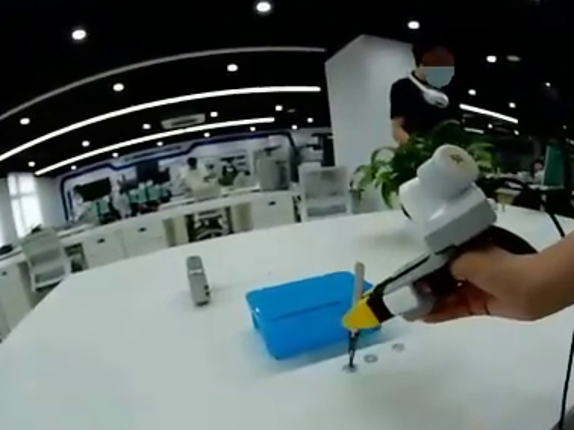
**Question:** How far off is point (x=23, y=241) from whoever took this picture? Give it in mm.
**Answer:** around 2238 mm

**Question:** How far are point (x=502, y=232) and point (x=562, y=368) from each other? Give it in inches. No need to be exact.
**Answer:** around 8 in

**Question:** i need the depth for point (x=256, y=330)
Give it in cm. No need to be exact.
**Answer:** around 44 cm

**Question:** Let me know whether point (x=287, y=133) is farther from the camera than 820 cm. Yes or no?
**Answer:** no

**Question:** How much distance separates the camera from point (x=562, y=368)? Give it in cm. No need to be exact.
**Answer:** around 24 cm

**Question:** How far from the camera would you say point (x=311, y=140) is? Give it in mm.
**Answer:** around 5826 mm

